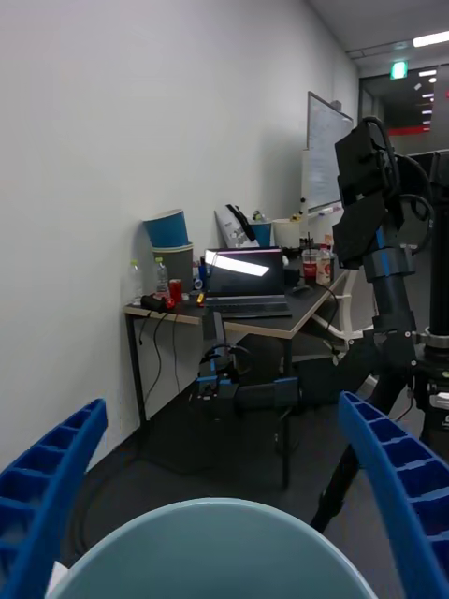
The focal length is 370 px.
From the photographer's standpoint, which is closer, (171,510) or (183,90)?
(171,510)

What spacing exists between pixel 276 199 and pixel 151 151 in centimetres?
162.8

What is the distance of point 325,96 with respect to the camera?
159.80 inches

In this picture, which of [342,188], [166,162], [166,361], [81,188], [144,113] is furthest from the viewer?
[166,361]

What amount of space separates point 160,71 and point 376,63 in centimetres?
463.5

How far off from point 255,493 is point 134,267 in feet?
3.69

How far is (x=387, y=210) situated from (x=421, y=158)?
0.08m

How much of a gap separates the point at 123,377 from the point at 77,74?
1.27 meters

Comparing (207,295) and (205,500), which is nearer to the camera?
(205,500)

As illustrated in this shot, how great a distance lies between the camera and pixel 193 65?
6.437ft

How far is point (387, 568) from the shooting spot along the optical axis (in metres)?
1.20

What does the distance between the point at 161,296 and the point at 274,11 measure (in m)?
2.52

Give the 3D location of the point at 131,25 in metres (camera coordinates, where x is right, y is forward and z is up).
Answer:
(-0.385, 1.566, 1.195)

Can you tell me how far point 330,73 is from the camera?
4.14m

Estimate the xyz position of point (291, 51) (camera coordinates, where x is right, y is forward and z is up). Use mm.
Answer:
(606, 3112, 2146)

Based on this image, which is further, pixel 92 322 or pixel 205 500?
pixel 92 322

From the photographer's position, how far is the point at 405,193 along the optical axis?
38.7cm

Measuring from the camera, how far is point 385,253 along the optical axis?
0.37 metres

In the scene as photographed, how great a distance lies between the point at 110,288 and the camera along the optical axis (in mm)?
1617

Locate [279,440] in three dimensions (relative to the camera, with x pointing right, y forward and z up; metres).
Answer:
(0.290, 1.814, -0.683)

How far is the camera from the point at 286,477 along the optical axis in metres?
1.59

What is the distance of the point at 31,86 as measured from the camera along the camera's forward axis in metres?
1.22

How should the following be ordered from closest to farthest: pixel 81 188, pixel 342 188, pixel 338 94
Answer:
pixel 342 188
pixel 81 188
pixel 338 94
